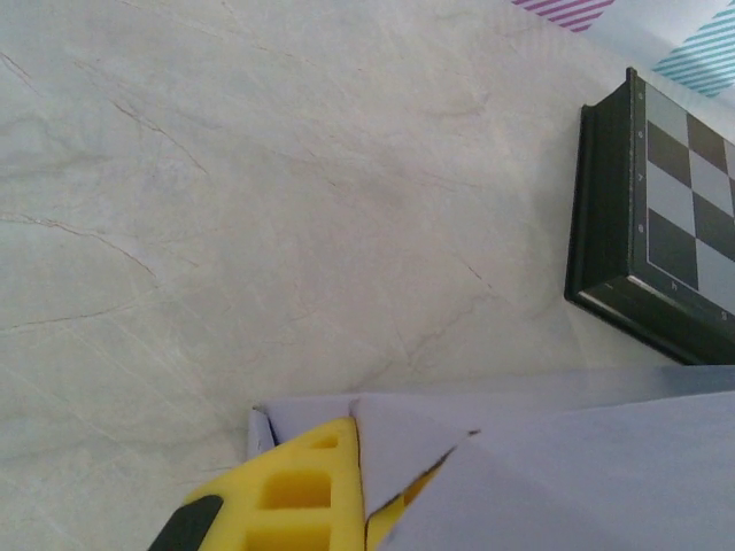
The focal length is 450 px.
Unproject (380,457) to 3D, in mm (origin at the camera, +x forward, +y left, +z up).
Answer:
(74, -3, -30)

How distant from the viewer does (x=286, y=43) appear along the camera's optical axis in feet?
0.837

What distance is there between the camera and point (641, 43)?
407 millimetres

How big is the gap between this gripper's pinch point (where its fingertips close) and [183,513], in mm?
42

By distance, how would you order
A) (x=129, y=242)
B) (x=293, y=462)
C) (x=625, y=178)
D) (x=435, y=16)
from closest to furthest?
(x=293, y=462) < (x=129, y=242) < (x=625, y=178) < (x=435, y=16)

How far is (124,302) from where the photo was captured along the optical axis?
17.3 centimetres

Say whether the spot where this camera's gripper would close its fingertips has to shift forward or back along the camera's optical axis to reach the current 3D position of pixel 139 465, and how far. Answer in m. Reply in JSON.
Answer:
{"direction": "forward", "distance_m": 0.064}

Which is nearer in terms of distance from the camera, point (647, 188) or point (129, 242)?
point (129, 242)

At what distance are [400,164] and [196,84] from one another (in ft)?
0.372

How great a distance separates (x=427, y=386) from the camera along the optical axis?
8.31 inches

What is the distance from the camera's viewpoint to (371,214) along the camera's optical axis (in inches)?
9.24

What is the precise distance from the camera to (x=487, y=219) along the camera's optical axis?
0.874ft

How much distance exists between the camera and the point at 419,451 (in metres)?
0.075

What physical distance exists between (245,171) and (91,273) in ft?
0.266

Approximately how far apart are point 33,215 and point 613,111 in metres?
0.351

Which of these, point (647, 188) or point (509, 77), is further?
point (509, 77)

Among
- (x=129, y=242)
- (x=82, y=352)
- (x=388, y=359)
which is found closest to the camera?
(x=82, y=352)

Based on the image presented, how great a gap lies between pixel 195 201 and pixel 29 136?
6.9 cm

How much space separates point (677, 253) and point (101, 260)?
29.7cm

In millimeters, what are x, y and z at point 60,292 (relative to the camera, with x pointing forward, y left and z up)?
(166, 112, -6)

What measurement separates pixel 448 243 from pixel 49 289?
0.184 m

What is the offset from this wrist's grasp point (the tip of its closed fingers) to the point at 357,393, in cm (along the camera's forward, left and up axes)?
(10.3, 0.2, -1.5)

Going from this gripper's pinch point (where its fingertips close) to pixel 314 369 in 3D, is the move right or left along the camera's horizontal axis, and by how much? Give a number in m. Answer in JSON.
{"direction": "left", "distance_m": 0.021}

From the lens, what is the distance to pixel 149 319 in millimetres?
175

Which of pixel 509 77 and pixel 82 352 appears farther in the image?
pixel 509 77

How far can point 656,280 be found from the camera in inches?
9.56

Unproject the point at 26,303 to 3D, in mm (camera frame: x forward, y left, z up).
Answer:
(161, 120, -10)
